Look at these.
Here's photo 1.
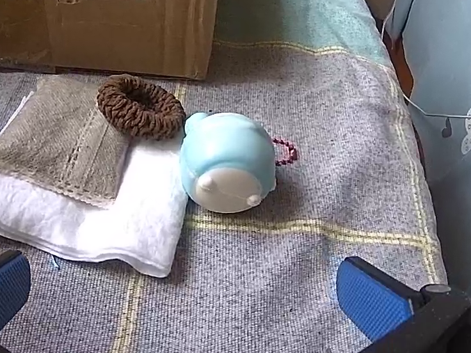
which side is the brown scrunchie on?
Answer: left
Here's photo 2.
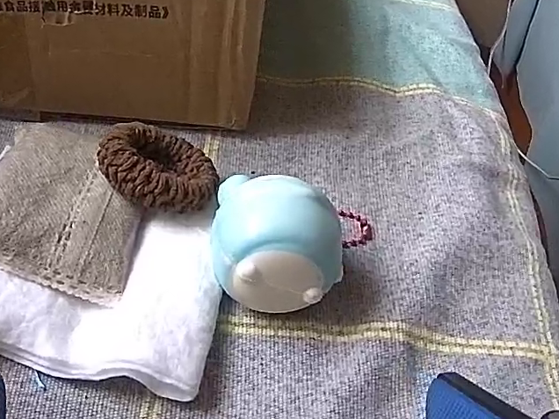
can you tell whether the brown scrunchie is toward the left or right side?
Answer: left
